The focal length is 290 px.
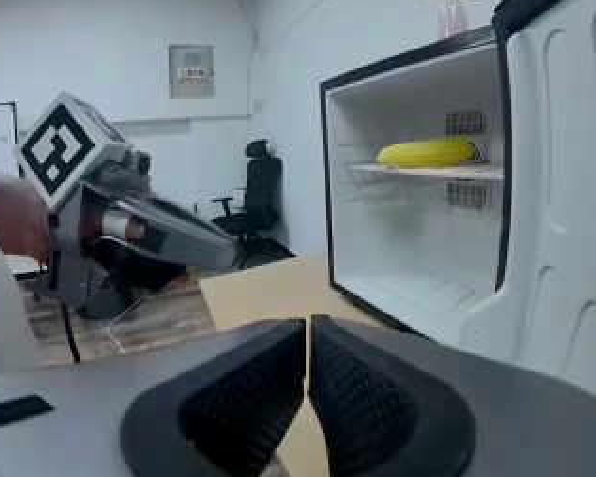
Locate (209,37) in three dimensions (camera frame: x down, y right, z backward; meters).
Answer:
(-1.947, -0.905, -2.329)

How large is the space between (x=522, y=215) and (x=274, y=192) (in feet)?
8.45

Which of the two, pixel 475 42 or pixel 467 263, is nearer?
pixel 475 42

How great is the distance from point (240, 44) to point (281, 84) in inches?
34.35

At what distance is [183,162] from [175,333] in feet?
5.44

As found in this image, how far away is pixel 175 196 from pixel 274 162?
41.58 inches

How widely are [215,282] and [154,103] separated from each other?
7.703 feet

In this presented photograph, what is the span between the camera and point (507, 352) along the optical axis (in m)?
0.25

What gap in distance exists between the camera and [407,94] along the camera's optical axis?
1.583 feet

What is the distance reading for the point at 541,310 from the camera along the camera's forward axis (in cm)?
20.0

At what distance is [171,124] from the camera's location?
2493 mm

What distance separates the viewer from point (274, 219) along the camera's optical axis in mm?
2797

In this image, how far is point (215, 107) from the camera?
8.531 ft

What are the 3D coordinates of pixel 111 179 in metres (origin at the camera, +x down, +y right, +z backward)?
(-0.040, -0.145, -0.197)

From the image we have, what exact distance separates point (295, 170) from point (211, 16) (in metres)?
1.82

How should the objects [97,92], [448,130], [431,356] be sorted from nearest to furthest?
1. [431,356]
2. [448,130]
3. [97,92]

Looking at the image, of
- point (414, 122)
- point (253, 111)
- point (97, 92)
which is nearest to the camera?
point (414, 122)

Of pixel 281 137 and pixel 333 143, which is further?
pixel 281 137

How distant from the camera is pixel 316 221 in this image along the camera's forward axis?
7.341 feet

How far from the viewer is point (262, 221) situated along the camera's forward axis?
2764 millimetres

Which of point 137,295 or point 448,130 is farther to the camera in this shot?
point 137,295

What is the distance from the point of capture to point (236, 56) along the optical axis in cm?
250.3

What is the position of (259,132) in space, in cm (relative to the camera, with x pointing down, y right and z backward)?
(-107.2, -40.6, -277.0)
